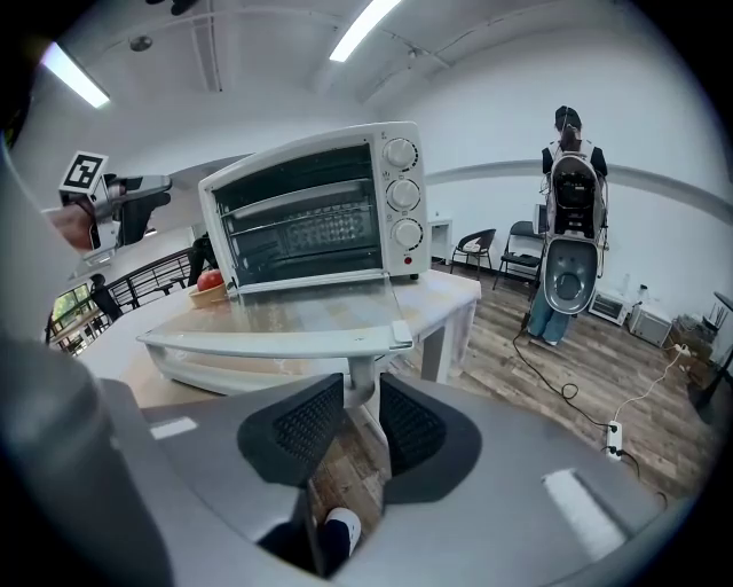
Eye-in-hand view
the surface at x=475, y=173 distance to camera ... 188 centimeters
spatial distance the surface at x=493, y=157 to the surface at x=364, y=190 ... 252 centimeters
distance from camera to the surface at x=430, y=140 ... 212 centimeters
far object the surface at x=364, y=190 vs the surface at x=463, y=174 ... The surface at x=463, y=174
